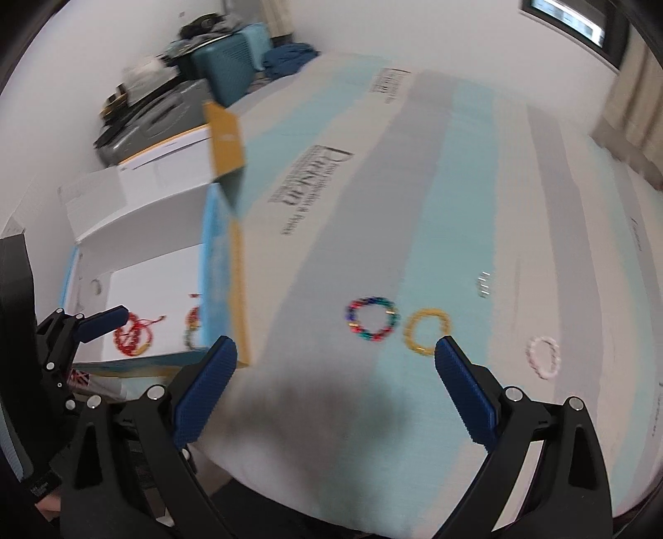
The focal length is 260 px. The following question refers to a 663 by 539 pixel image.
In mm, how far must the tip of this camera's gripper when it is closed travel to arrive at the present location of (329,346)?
199

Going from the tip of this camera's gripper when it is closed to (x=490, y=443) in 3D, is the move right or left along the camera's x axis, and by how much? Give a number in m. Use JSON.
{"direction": "right", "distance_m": 0.047}

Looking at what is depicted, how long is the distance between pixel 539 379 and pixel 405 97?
0.824 meters

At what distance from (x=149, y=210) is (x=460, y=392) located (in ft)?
1.415

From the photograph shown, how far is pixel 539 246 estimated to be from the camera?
0.384m

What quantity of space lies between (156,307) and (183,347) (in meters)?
0.099

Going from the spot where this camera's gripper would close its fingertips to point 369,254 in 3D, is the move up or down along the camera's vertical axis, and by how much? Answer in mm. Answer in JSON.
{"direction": "up", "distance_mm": 60}

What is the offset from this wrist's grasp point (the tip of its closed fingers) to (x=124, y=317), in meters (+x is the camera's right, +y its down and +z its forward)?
(-0.184, 0.004, 0.030)

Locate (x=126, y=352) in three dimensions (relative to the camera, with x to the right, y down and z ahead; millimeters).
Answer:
(-359, 140, 305)

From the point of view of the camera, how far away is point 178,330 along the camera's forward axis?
329mm

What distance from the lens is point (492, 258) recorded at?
374 millimetres

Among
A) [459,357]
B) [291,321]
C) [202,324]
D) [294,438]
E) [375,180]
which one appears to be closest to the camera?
[459,357]

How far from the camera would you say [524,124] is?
59.0 centimetres

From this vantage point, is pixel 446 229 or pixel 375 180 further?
pixel 375 180

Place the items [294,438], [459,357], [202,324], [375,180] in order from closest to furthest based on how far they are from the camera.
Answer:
[459,357]
[202,324]
[294,438]
[375,180]

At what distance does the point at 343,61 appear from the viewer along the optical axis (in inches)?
30.83

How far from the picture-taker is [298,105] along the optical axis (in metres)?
0.663

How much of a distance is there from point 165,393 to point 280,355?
26.1 cm

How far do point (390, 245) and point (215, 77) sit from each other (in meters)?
0.897

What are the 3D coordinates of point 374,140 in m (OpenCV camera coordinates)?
(0.089, -0.307, 0.548)

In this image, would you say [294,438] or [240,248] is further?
[240,248]

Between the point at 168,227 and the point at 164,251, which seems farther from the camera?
the point at 164,251

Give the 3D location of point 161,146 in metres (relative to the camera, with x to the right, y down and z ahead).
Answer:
(-0.407, -0.286, 0.435)

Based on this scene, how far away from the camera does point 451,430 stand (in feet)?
0.832

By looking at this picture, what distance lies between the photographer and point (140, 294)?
362 mm

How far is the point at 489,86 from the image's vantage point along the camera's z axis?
0.681 m

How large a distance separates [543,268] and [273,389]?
49.3 centimetres
